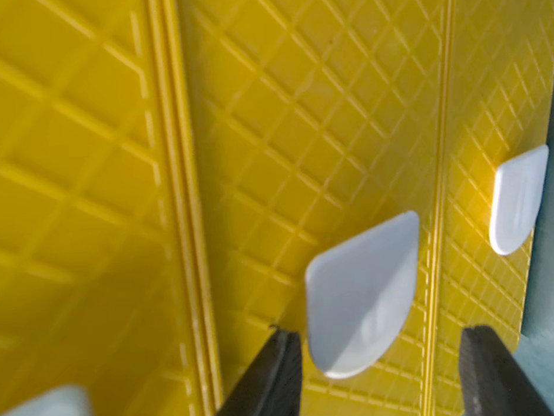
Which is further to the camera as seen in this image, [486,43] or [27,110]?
[486,43]

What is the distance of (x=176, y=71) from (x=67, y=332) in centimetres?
4.7

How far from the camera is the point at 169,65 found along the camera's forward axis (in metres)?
0.074

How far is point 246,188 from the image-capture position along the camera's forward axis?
0.293ft

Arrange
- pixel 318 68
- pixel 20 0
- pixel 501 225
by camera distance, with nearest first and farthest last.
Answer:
pixel 20 0 → pixel 318 68 → pixel 501 225

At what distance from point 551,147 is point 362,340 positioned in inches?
4.60

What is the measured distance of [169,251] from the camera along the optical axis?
0.285ft

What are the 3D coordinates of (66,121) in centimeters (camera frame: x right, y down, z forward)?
(-3.3, -1.4, 7.2)

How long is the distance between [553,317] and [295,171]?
0.162 meters

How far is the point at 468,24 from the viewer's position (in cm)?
10.3

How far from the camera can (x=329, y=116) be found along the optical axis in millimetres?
92

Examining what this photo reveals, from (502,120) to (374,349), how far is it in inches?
3.31

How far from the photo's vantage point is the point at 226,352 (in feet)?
0.334

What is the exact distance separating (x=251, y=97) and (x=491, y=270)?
126mm

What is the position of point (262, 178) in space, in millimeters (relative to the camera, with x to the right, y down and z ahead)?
(-2, -7, 90)

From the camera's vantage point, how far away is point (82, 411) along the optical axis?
3.00 inches

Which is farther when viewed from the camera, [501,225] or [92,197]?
[501,225]

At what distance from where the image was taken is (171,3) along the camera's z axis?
0.069 meters

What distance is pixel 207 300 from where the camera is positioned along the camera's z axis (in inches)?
3.66

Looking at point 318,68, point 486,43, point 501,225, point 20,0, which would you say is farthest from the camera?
point 501,225

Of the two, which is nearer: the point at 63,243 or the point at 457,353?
the point at 63,243

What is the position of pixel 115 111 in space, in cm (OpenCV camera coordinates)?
(-2.6, -1.6, 7.4)
